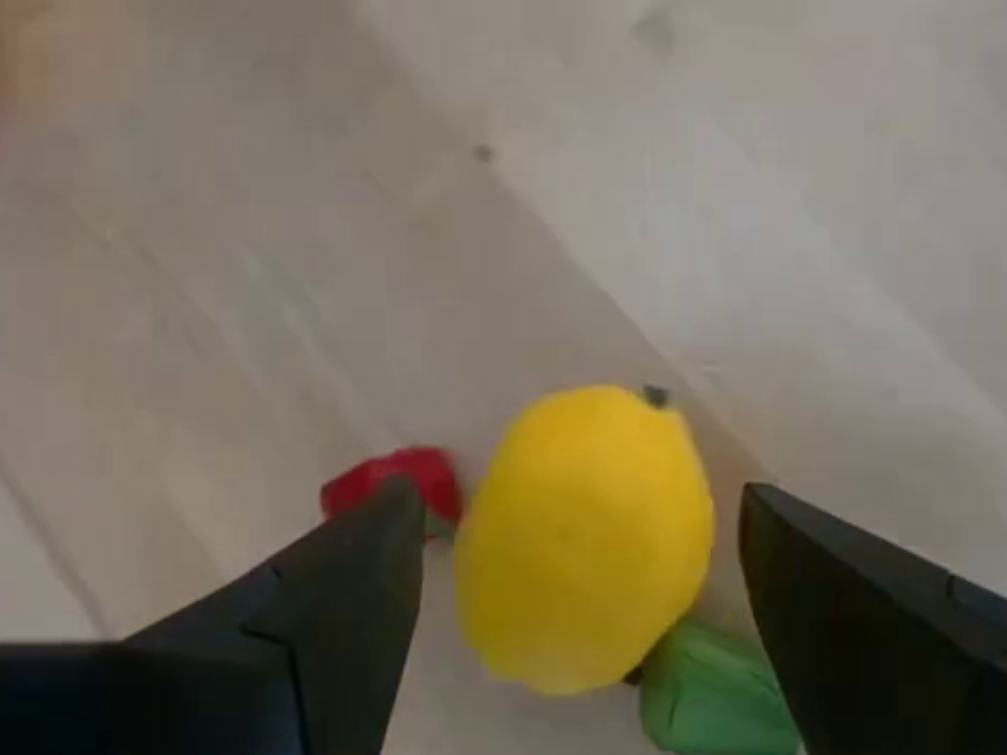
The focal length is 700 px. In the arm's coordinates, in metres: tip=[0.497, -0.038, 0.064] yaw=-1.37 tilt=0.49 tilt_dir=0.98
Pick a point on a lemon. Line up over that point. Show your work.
Lemon: at (583, 532)
Where the gripper would land: (622, 485)
Error right in the image ~ -0.007 m
Error up in the image ~ -0.009 m
Image right, in the arm's axes = (cos(yaw), sin(yaw)) = (cos(-1.37), sin(-1.37)) = (0.199, -0.980)
Image up, in the arm's axes = (-sin(yaw), cos(yaw)) = (0.980, 0.199)
Move = error right * image right + error up * image up = -0.007 * (0.199, -0.980) + (-0.009) * (0.980, 0.199) = (-0.010, 0.005) m
Target = tip + move = (0.497, -0.038) + (-0.010, 0.005) = (0.487, -0.033) m
Length of the move = sqrt((-0.010)**2 + 0.005**2) = 0.011 m
Lined up to begin with (within 0.02 m)? 0.011 < 0.02, so yes
